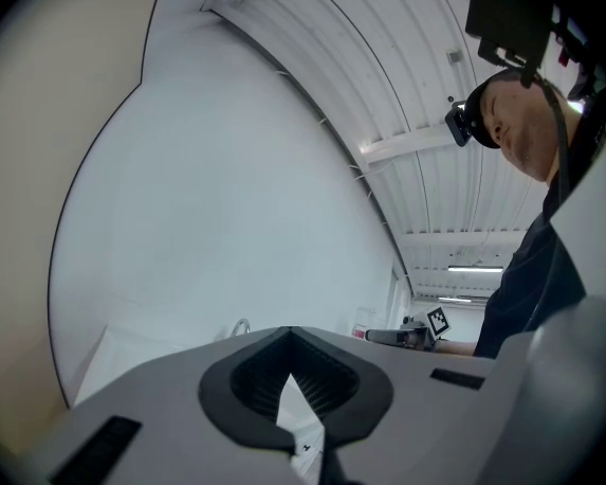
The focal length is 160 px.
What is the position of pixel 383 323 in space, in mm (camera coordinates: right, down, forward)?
(694, 678, 1199)

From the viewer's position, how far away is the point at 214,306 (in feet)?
2.15

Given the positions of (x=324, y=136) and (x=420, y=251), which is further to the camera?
(x=420, y=251)

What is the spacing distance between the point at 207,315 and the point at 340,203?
1.43 metres

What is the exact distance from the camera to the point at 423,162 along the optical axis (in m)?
1.54

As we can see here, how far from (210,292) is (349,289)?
1364mm

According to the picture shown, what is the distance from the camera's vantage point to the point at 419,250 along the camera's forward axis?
3236 millimetres

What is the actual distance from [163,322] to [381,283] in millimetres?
2775

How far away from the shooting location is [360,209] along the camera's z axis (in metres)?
1.92

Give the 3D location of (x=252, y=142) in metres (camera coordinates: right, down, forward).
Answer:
(-0.295, -0.608, 0.852)

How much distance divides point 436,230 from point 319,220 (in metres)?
2.54

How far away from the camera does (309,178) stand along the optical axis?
4.026 feet

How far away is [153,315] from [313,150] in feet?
5.06

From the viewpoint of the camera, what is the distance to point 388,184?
6.696 ft

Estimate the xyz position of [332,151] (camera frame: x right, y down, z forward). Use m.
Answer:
(0.313, -0.932, 1.532)

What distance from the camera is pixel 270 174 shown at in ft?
3.10

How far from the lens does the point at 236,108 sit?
76.6cm

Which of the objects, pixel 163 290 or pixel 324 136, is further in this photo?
pixel 324 136

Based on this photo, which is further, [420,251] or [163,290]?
[420,251]

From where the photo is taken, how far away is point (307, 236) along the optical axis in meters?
1.17

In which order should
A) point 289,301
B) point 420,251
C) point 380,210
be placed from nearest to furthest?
point 289,301, point 380,210, point 420,251

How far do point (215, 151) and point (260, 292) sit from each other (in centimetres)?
79.7

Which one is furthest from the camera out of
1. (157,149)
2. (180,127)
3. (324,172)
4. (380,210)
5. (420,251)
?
(420,251)
